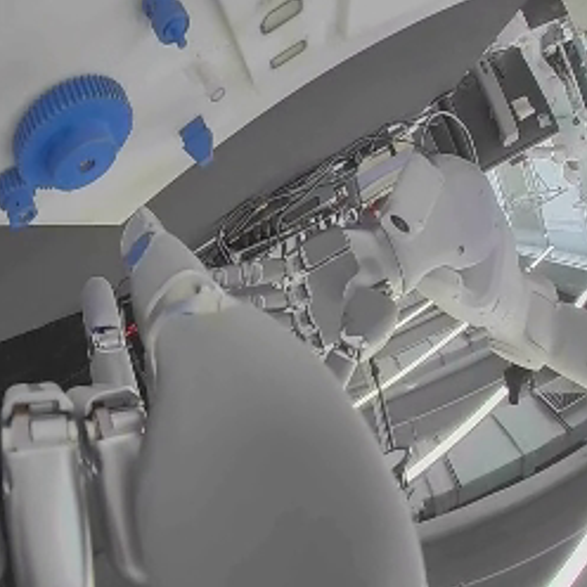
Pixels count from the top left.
Prompt: between the spot at [448, 259] and the gear seen at [69, 133] which is further from camera
Reply in plain English.
Response: The spot at [448, 259], it's more distant.

Prompt: What's the distance from my viewpoint to the spot at [259, 221] (mm)? Reply in plain English.
Response: I'd estimate 676 mm.

Prompt: How far into the scene is the spot at [315, 289], counting from the camera (mm)? Reply in plain English.
Response: 318 mm or so.

Prompt: Please compare the spot at [218, 74] and the spot at [204, 216] and say which is nearer to the camera. Reply in plain English.
Response: The spot at [218, 74] is closer to the camera.

Prompt: If I'm looking through this camera, how far away is the spot at [263, 157] (mm)? Reply in plain English.
Response: I'd say 388 mm.

